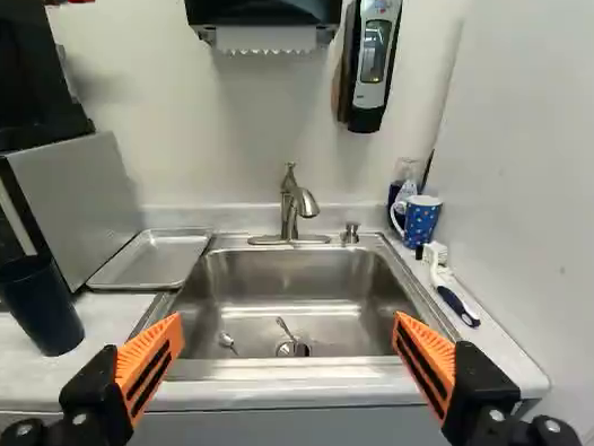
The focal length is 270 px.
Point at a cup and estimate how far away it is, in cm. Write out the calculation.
Pixel: (42, 308)
Edges: (13, 259), (69, 351)
Apparent size = sqrt((69 - 13)^2 + (351 - 259)^2) = 108 px
Actual size ≈ 18.5 cm
Distance = focal length * actual size / apparent size = 270 * 18.5 / 108 = 46.2 cm
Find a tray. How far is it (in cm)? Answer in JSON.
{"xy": [153, 262], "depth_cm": 75.7}
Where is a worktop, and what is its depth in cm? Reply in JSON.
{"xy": [131, 313], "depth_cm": 58.2}
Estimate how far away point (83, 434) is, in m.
0.098
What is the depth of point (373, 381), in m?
0.441
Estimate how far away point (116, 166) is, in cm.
74.6
